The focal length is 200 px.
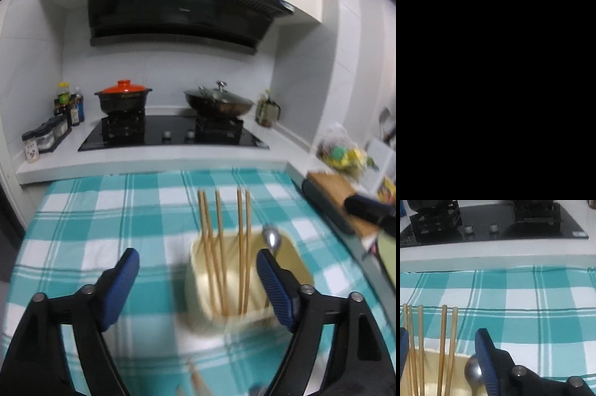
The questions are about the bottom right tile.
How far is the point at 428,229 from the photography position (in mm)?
720

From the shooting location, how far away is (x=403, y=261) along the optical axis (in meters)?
0.574

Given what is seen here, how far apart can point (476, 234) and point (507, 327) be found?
381mm

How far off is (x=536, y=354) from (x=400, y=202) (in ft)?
3.383

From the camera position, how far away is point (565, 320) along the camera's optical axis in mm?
431

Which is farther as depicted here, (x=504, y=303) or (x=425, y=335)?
(x=504, y=303)

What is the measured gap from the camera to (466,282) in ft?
1.796

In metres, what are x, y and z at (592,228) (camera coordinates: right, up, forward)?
(0.375, 0.242, 0.659)

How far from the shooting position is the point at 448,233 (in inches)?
27.06

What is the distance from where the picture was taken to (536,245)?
1.908 feet

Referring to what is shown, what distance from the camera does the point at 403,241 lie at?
669 millimetres

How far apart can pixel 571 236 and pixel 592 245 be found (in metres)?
0.078

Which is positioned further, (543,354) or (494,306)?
(494,306)

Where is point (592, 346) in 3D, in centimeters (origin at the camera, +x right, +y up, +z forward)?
(20.4, -10.2, 37.4)

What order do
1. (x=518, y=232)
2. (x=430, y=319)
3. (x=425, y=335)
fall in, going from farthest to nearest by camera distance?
(x=518, y=232)
(x=430, y=319)
(x=425, y=335)

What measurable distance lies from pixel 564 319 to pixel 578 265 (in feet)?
0.664

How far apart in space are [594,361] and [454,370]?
0.889 feet

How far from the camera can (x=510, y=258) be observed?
55.3cm

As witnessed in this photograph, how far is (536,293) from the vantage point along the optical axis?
0.505 metres

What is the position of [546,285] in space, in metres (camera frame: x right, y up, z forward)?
(0.133, 0.029, 0.521)

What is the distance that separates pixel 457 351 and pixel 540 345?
167 millimetres

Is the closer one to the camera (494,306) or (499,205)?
(494,306)

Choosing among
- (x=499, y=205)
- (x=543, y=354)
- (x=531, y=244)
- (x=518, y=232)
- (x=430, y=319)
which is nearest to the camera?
(x=543, y=354)
